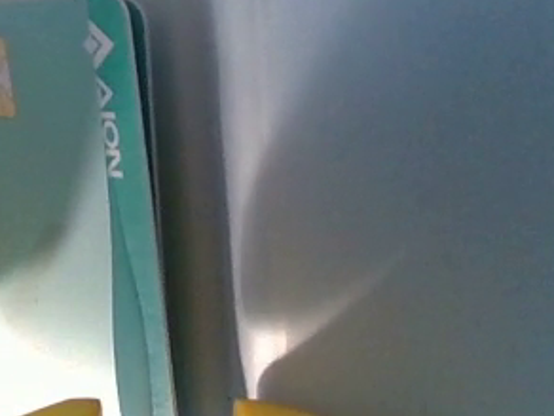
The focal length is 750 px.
How much distance lies between point [55, 73] and point [461, 71], point to point, in inches? Round it. Digits only. 2
I'd like the distance from the camera to point [55, 73]. In inches, please. Round it. Digits only. 3
What's the depth of point [308, 56] in this frame, in inches? Round it. Digits only. 3
Let me know the depth of point [317, 363]. In inches, please. Round it. Digits only. 4
Checking: how far is point [461, 71] from my camera right now, in inches? Round it. Digits only. 3
Tell me the distance between point [160, 183] and point [308, 56]. In inches, please. Round it. Digits only. 1
Range to point [109, 52], in inches? Round it. Digits only. 3
